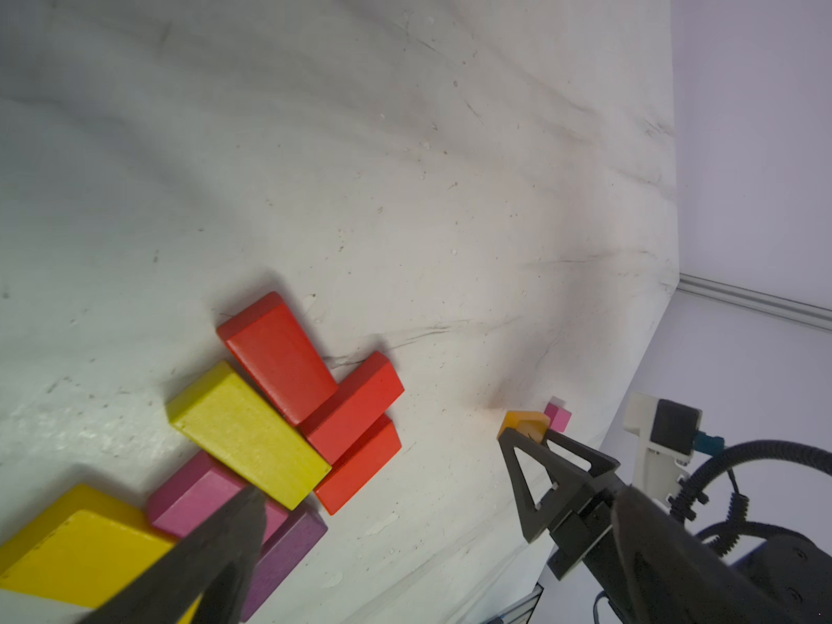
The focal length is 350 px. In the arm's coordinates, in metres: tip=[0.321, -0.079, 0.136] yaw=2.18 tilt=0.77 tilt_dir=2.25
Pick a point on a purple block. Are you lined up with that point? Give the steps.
Purple block: at (290, 544)
Going straight down, the gripper lands at: (286, 354)
Offset right in the image ≈ -0.017 m
Offset up in the image ≈ -0.114 m
Image right, in the arm's axes = (cos(yaw), sin(yaw)) = (cos(2.18), sin(2.18)) = (-0.572, 0.820)
Image up, in the arm's axes = (-sin(yaw), cos(yaw)) = (-0.820, -0.572)
Move = offset right · image right + offset up · image up = -0.017 · (-0.572, 0.820) + (-0.114) · (-0.820, -0.572) = (0.103, 0.051) m
Goal = tip + move = (0.321, -0.079) + (0.103, 0.051) = (0.424, -0.028) m
Length of the move = √(0.103² + 0.051²) = 0.115 m
Lined up (within 0.02 m)? 0.115 ≥ 0.02, so no
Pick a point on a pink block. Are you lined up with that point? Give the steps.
Pink block: at (199, 488)
Going straight down, the gripper lands at: (286, 354)
Offset right in the image ≈ -0.046 m
Offset up in the image ≈ -0.046 m
Image right, in the arm's axes = (cos(yaw), sin(yaw)) = (cos(2.18), sin(2.18)) = (-0.572, 0.820)
Image up, in the arm's axes = (-sin(yaw), cos(yaw)) = (-0.820, -0.572)
Move = offset right · image right + offset up · image up = -0.046 · (-0.572, 0.820) + (-0.046) · (-0.820, -0.572) = (0.064, -0.011) m
Goal = tip + move = (0.321, -0.079) + (0.064, -0.011) = (0.385, -0.090) m
Length of the move = √(0.064² + (-0.011)²) = 0.065 m
Lined up (within 0.02 m)? 0.065 ≥ 0.02, so no
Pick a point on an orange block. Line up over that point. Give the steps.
Orange block: at (376, 445)
Going straight down, the gripper lands at: (286, 354)
Offset right in the image ≈ 0.045 m
Offset up in the image ≈ -0.085 m
Image right, in the arm's axes = (cos(yaw), sin(yaw)) = (cos(2.18), sin(2.18)) = (-0.572, 0.820)
Image up, in the arm's axes = (-sin(yaw), cos(yaw)) = (-0.820, -0.572)
Move = offset right · image right + offset up · image up = 0.045 · (-0.572, 0.820) + (-0.085) · (-0.820, -0.572) = (0.044, 0.086) m
Goal = tip + move = (0.321, -0.079) + (0.044, 0.086) = (0.365, 0.007) m
Length of the move = √(0.044² + 0.086²) = 0.097 m
Lined up already (within 0.02 m)? 0.097 ≥ 0.02, so no
